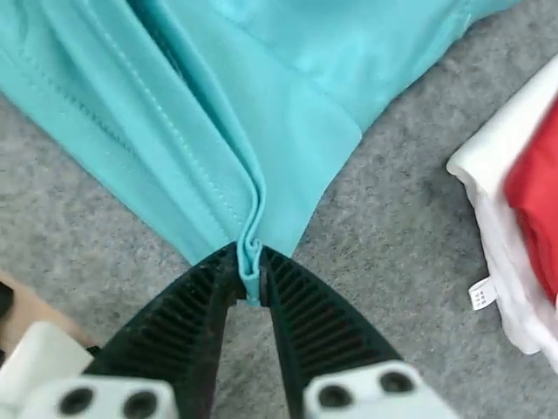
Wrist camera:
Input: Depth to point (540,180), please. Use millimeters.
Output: 155
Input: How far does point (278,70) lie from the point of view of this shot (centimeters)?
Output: 15.7
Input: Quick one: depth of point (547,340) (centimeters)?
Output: 21.4
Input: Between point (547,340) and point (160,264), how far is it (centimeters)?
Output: 20.7
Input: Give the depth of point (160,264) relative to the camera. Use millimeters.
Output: 169
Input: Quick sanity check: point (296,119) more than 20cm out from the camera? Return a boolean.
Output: false
